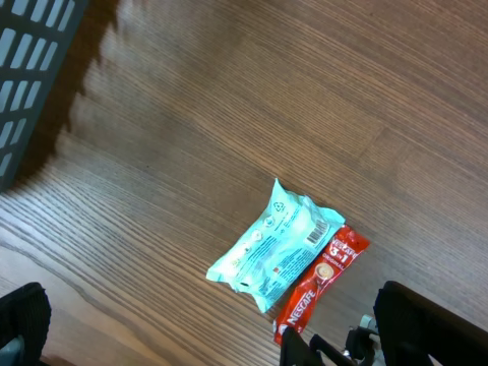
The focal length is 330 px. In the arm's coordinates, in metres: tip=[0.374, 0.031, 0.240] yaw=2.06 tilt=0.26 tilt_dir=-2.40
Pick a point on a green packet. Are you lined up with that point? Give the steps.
Green packet: pixel (272, 252)
Spot straight below the gripper: (228, 166)
Offset right in the image ≈ 0.047 m
Offset up in the image ≈ -0.082 m
Image right, in the arm's axes = (cos(yaw), sin(yaw)) = (cos(2.06), sin(2.06)) = (-0.470, 0.883)
Image up, in the arm's axes = (-sin(yaw), cos(yaw)) = (-0.883, -0.470)
Move = offset right × image right + offset up × image up = 0.047 × (-0.470, 0.883) + (-0.082) × (-0.883, -0.470) = (0.050, 0.080) m
Goal = tip + move = (0.374, 0.031) + (0.050, 0.080) = (0.424, 0.111) m
Length of the move = √(0.050² + 0.080²) = 0.094 m
Lined up (within 0.02 m)? 0.094 ≥ 0.02, so no
